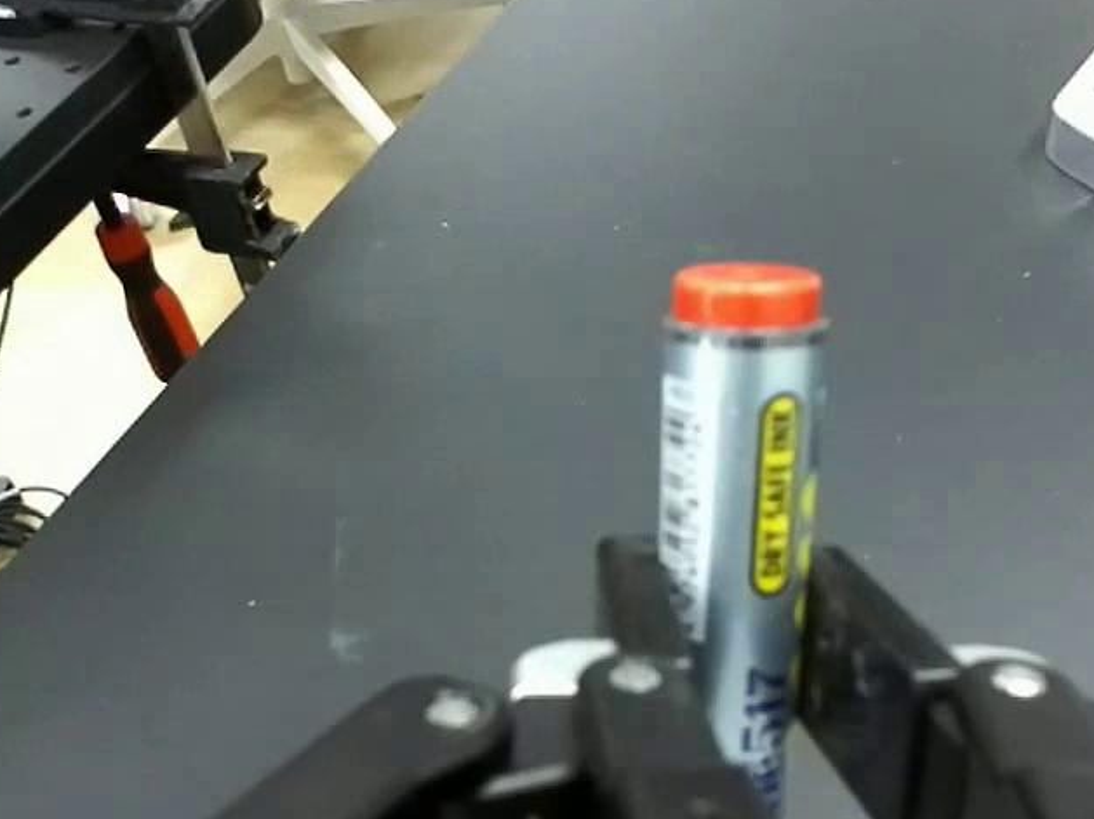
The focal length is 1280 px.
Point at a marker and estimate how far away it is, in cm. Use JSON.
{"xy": [747, 332], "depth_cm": 14.3}
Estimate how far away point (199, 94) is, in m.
0.513
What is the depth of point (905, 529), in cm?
36.5
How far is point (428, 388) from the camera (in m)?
0.432
